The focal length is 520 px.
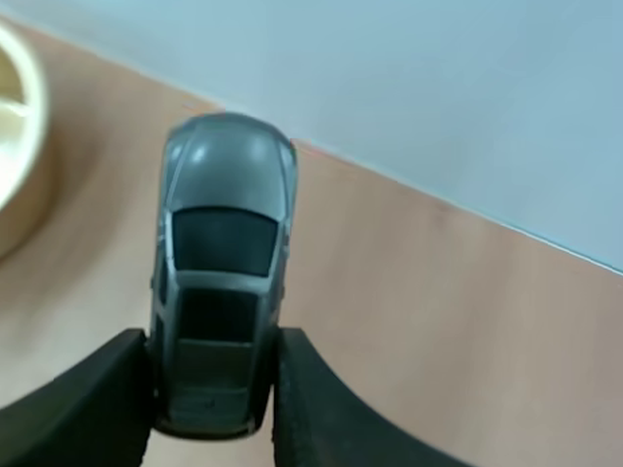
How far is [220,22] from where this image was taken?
10.12 inches

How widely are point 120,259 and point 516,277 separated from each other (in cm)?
23.5

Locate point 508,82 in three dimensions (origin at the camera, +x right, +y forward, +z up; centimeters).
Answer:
(7.8, 21.1, 6.1)

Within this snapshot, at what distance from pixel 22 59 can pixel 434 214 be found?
25.4 cm

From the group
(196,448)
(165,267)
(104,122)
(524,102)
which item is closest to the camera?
(165,267)

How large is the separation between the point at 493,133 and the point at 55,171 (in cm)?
26.6

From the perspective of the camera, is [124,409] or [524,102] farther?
[524,102]

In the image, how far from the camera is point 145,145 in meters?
0.34

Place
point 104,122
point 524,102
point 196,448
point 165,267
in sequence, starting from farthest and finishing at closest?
point 104,122 → point 196,448 → point 524,102 → point 165,267

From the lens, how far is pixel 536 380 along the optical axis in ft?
0.96

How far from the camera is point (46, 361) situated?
0.29 metres

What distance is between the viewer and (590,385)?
0.29m

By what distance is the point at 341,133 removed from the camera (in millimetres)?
311

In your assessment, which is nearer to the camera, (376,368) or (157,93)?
(376,368)

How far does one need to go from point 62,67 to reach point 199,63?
0.12 m

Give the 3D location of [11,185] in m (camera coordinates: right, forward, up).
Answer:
(-0.151, 0.250, 0.024)

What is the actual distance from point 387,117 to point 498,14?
9.5cm

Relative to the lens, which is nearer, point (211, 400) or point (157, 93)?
point (211, 400)

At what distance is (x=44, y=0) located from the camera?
317mm

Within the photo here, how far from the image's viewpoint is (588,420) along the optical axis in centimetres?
28.8

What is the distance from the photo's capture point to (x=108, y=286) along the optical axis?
1.003ft

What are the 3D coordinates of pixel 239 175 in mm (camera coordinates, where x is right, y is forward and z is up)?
(-13, 95, 11)

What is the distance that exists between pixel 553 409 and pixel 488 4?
215 millimetres
